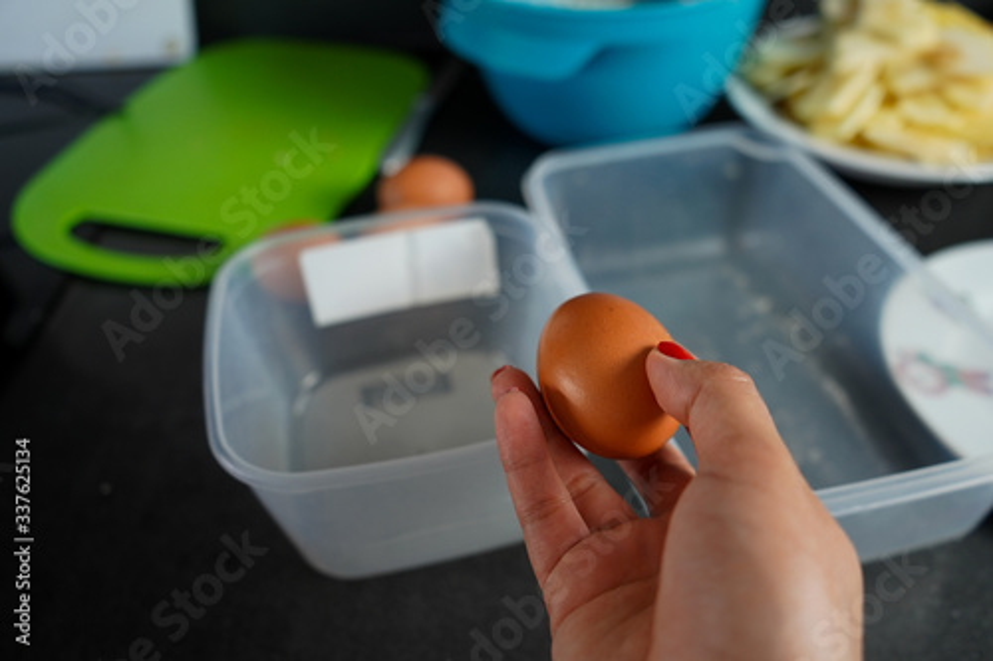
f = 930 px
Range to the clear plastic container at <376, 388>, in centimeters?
43.3
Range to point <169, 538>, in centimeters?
36.9
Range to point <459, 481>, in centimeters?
33.7
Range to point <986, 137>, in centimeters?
48.8
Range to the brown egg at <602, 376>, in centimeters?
31.2
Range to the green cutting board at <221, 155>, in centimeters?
53.9
